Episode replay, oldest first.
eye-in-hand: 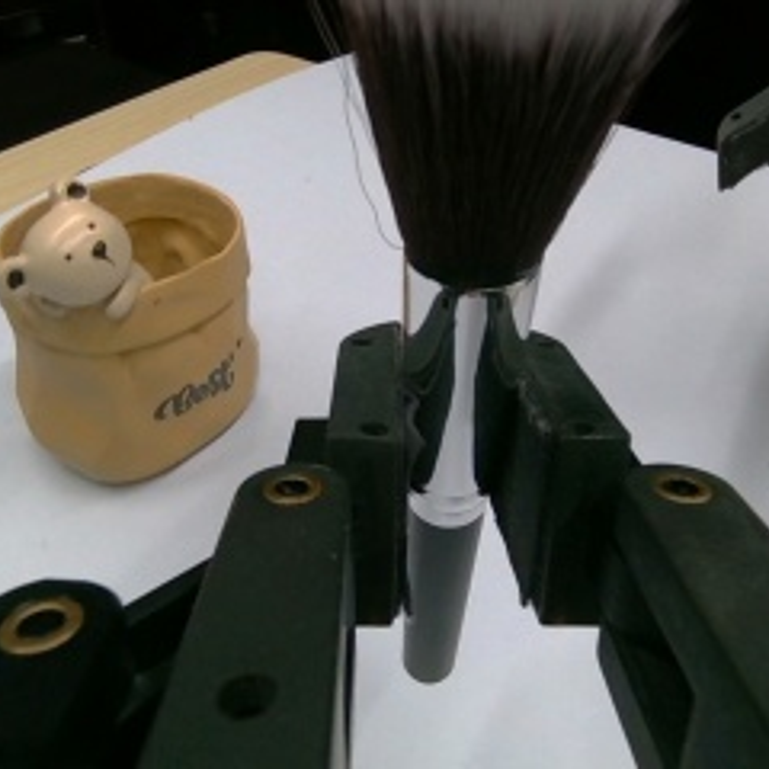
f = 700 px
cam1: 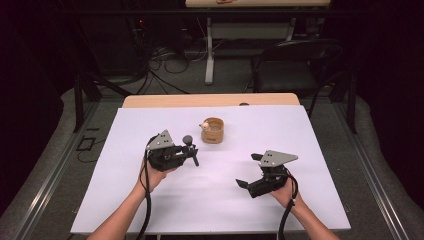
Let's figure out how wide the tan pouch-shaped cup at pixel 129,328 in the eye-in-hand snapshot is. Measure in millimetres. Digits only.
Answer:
72
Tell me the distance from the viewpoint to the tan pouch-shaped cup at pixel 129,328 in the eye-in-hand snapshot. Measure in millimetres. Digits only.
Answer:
201
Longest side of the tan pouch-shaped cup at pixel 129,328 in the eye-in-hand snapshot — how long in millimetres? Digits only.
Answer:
102
